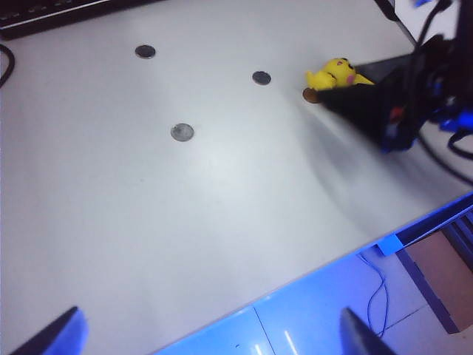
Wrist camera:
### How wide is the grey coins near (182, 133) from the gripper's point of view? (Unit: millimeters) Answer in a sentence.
Width-wise, the grey coins near (182, 133) comes in at 20 millimeters.

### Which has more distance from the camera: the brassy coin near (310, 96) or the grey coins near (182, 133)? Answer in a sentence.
Comparing the grey coins near (182, 133) with the brassy coin near (310, 96), the object at greater depth is the brassy coin.

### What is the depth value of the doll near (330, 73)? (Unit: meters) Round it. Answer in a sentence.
The distance between the lens and the doll near (330, 73) is 0.32 meters.

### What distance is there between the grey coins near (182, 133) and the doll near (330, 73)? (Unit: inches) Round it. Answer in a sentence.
As the crow flies, the grey coins near (182, 133) to the doll near (330, 73) is 6 inches.

